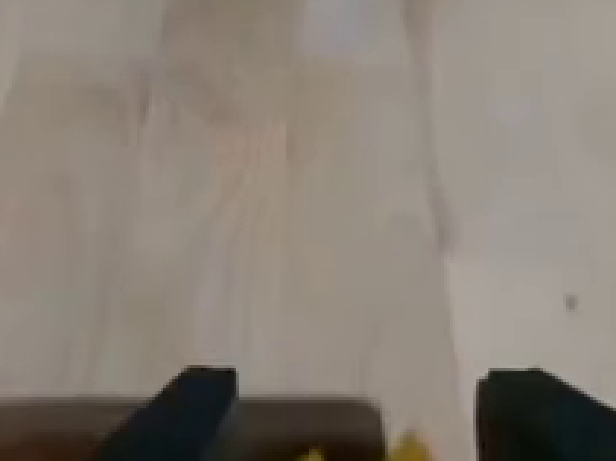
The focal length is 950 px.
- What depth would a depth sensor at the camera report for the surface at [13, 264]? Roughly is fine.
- 0.26 meters.
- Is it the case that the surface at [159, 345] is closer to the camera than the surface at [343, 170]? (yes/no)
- Yes.
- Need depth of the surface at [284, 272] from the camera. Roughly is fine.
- 0.27 meters.
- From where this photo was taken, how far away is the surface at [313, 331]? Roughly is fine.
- 0.26 meters.
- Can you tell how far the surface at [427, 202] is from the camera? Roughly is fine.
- 0.30 meters.
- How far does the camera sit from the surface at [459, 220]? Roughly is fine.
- 0.29 meters.
